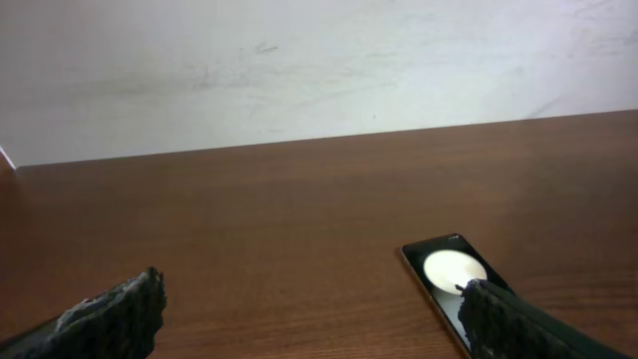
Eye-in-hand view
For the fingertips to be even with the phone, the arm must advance 20.4 centimetres.
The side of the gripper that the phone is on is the right.
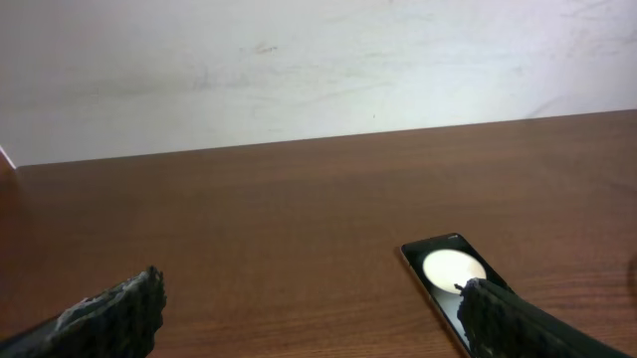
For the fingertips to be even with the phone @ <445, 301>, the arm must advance 13.7 centimetres.
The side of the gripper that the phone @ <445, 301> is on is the right.
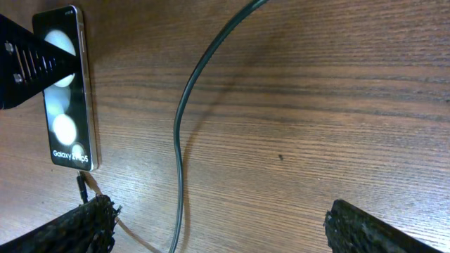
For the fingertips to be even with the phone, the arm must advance 17.2 centimetres.
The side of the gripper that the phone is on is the left.
